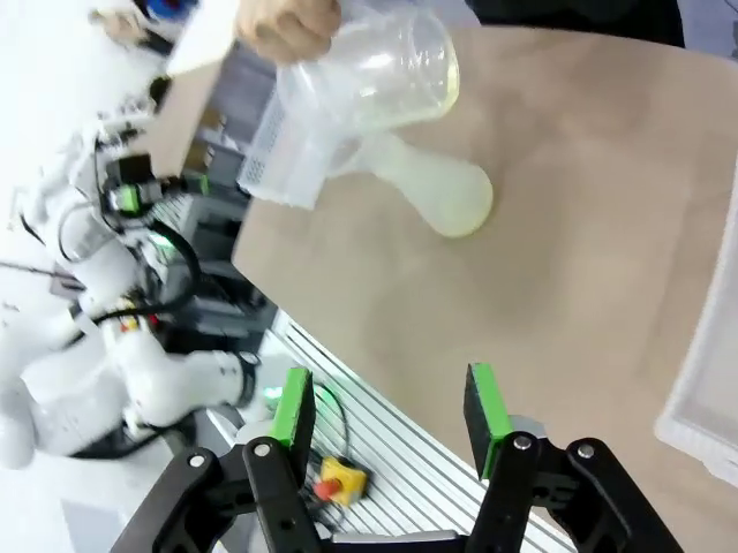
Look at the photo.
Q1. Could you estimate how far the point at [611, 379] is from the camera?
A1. 38.4 cm

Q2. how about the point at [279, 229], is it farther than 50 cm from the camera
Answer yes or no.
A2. yes

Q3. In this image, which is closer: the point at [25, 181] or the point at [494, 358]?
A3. the point at [494, 358]

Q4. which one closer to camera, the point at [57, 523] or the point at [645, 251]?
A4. the point at [645, 251]

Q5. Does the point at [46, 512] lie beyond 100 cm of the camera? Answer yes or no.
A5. yes

